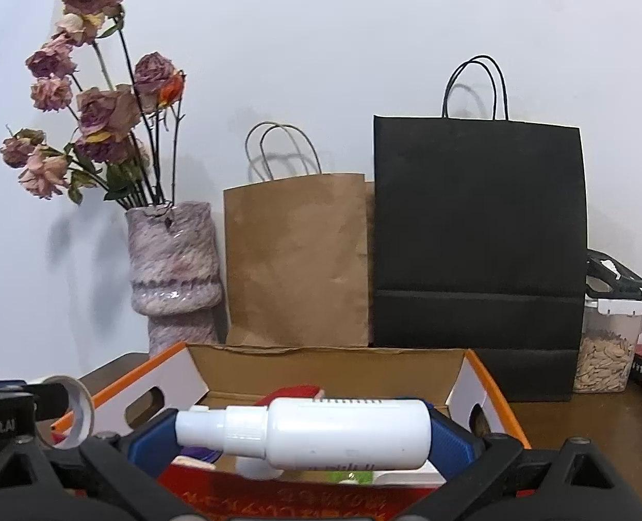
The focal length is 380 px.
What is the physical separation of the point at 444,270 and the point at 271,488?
306mm

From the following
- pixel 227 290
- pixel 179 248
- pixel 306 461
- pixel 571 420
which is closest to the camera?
pixel 306 461

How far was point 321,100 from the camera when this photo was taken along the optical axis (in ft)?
1.745

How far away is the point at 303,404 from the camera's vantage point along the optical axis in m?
0.127

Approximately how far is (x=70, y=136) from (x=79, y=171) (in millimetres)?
280

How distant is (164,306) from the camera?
471 millimetres

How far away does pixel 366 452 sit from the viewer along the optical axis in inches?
4.53

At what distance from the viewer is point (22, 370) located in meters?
0.747

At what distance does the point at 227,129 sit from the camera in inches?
22.28

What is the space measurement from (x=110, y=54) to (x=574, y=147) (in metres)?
0.783

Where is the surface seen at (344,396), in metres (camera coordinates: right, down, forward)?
(0.027, 0.150, 0.408)

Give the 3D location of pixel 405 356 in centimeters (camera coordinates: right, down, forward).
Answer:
(9.1, 10.0, 39.2)

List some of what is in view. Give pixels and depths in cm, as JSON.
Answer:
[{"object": "box", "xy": [490, 389], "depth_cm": 28.3}, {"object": "spray bottle", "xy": [325, 433], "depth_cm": 11.7}]

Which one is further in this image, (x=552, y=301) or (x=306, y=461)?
(x=552, y=301)

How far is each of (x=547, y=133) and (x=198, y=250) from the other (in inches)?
18.21

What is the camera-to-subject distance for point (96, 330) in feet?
2.186

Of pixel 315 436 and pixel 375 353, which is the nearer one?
pixel 315 436

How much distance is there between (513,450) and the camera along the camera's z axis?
75 mm
